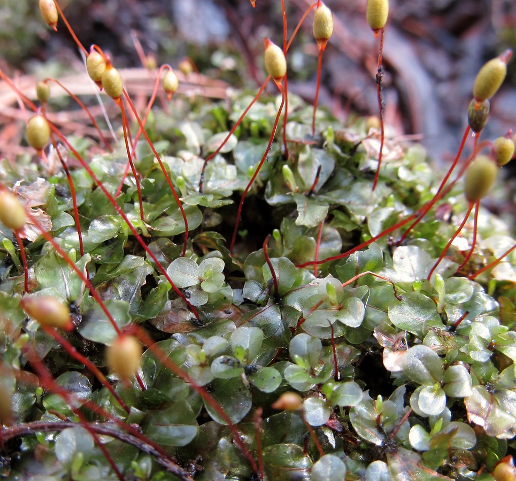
Q: Looking at this photo, what's the depth of the yellow green spore capsule at pixel (491,77) in millimetres? Number only.
A: 37
Q: Please report the distance between the lens and the red stalk at pixel (258,168). Give it in millimetres. Number only.
A: 45
